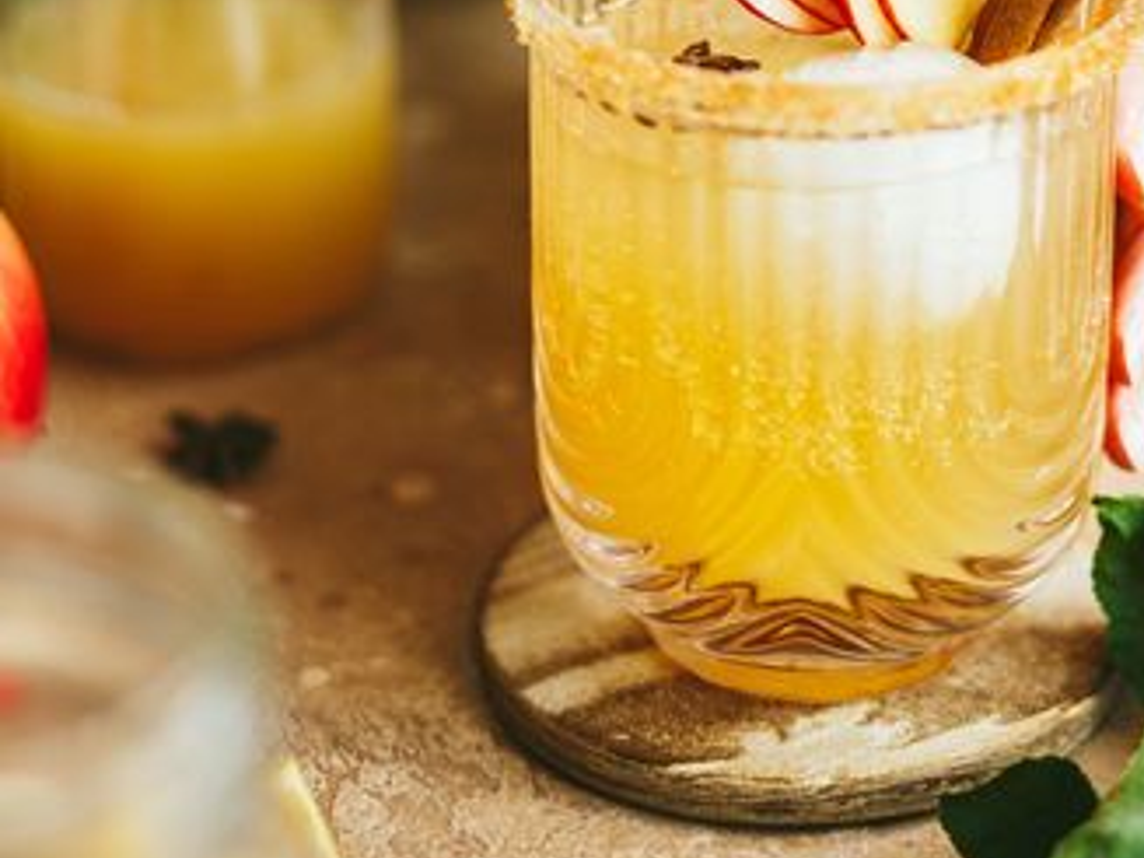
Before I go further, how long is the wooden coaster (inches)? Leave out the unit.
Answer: 3.4
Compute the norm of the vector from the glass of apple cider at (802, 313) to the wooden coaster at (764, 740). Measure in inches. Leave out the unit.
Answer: 2.7
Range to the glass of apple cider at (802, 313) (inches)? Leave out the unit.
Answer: 24.4
